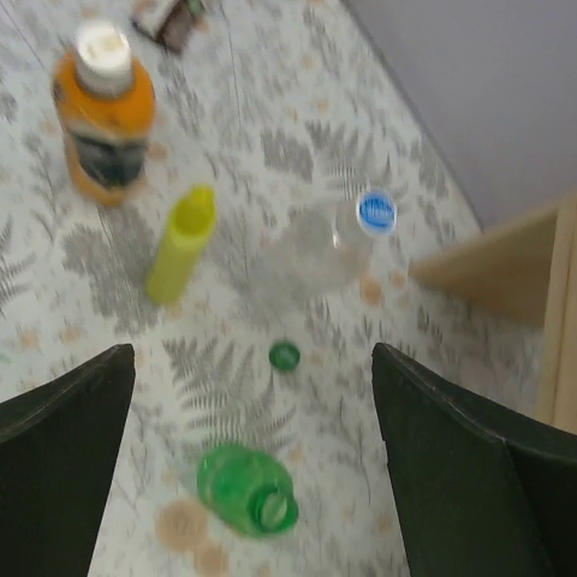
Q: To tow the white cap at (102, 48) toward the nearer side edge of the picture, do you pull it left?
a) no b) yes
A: b
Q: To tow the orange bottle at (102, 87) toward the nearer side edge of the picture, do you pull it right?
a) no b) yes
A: a
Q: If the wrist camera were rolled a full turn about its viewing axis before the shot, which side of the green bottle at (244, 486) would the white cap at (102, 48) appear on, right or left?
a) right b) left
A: b
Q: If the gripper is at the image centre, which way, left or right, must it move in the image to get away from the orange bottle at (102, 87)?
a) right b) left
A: a
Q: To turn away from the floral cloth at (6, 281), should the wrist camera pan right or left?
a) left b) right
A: b
